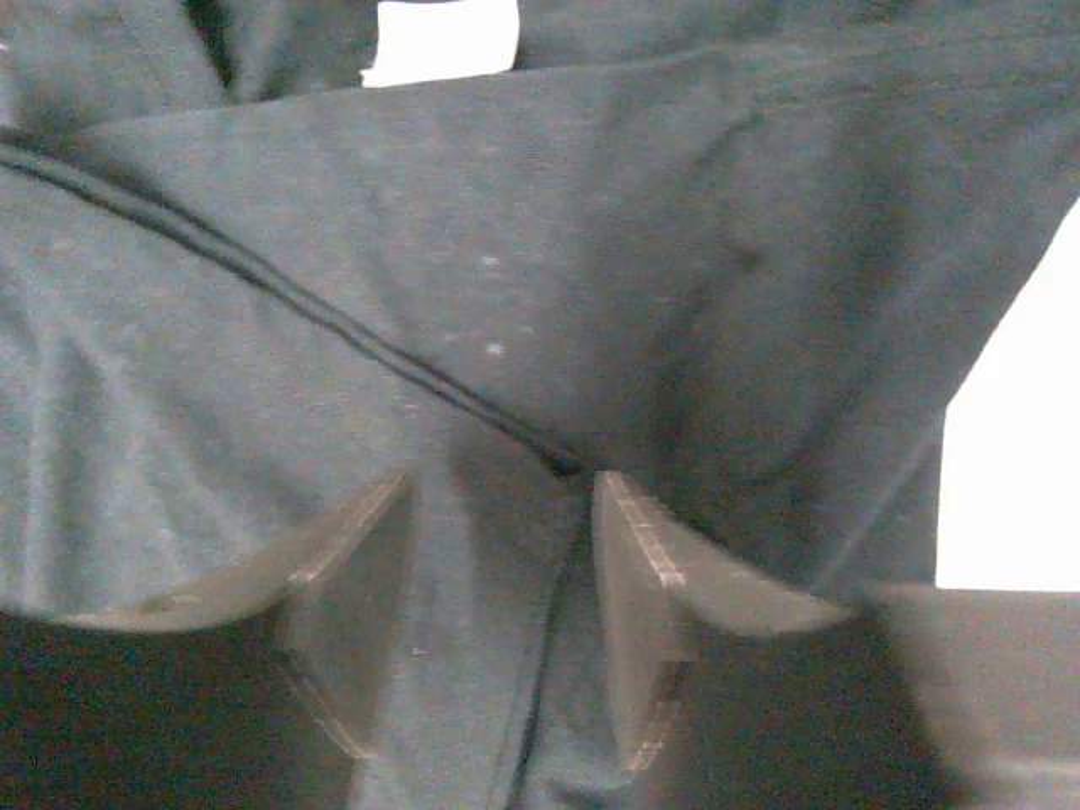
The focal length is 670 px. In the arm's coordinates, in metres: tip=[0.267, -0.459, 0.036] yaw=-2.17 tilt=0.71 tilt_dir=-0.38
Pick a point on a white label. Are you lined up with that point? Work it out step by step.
White label: at (463, 37)
Where the gripper would land if lowered straight down: (517, 468)
Offset right in the image ~ -0.011 m
Offset up in the image ~ 0.097 m
Image right, in the arm's axes = (cos(yaw), sin(yaw)) = (cos(-2.17), sin(-2.17)) = (-0.564, -0.826)
Image up, in the arm's axes = (-sin(yaw), cos(yaw)) = (0.826, -0.564)
Move = offset right * image right + offset up * image up = -0.011 * (-0.564, -0.826) + 0.097 * (0.826, -0.564) = (0.086, -0.046) m
New position = tip + move = (0.267, -0.459) + (0.086, -0.046) = (0.353, -0.505) m
Distance to move = sqrt(0.086**2 + (-0.046)**2) = 0.098 m
Lined up (within 0.02 m)? 0.098 >= 0.02, so no
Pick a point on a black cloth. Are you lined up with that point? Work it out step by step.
Black cloth: at (711, 252)
Where the gripper would land if lowered straight down: (517, 468)
Offset right in the image ~ 0.044 m
Offset up in the image ~ 0.052 m
Image right, in the arm's axes = (cos(yaw), sin(yaw)) = (cos(-2.17), sin(-2.17)) = (-0.564, -0.826)
Image up, in the arm's axes = (-sin(yaw), cos(yaw)) = (0.826, -0.564)
Move = offset right * image right + offset up * image up = 0.044 * (-0.564, -0.826) + 0.052 * (0.826, -0.564) = (0.018, -0.066) m
New position = tip + move = (0.267, -0.459) + (0.018, -0.066) = (0.285, -0.525) m
Distance to move = sqrt(0.018**2 + (-0.066)**2) = 0.068 m
Lined up (within 0.02 m)? 0.068 >= 0.02, so no
